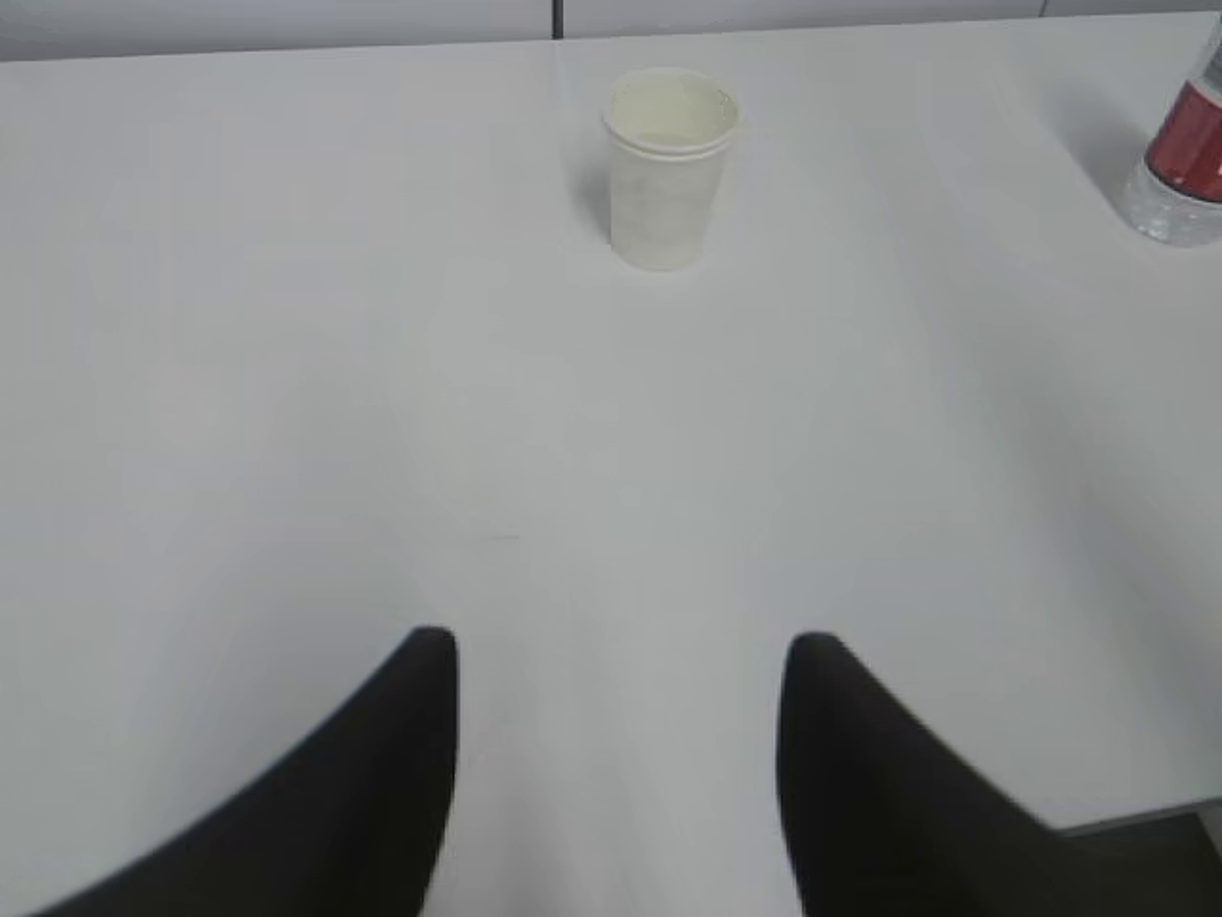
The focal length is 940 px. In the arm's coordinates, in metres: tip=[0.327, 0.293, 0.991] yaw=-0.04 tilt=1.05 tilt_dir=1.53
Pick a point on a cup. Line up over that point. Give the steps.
Cup: pixel (669, 115)
Spot straight below the gripper: below the image
Offset right in the image ≈ 0.027 m
Offset up in the image ≈ 0.397 m
Image right, in the arm's axes = (cos(yaw), sin(yaw)) = (cos(-0.04), sin(-0.04)) = (0.999, -0.040)
Image up, in the arm's axes = (-sin(yaw), cos(yaw)) = (0.040, 0.999)
Move = offset right × image right + offset up × image up = 0.027 × (0.999, -0.040) + 0.397 × (0.040, 0.999) = (0.043, 0.396) m
Target = tip + move = (0.327, 0.293) + (0.043, 0.396) = (0.370, 0.689) m
Length of the move = √(0.043² + 0.396²) = 0.398 m
Lined up to begin with (within 0.02 m)? 0.398 ≥ 0.02, so no
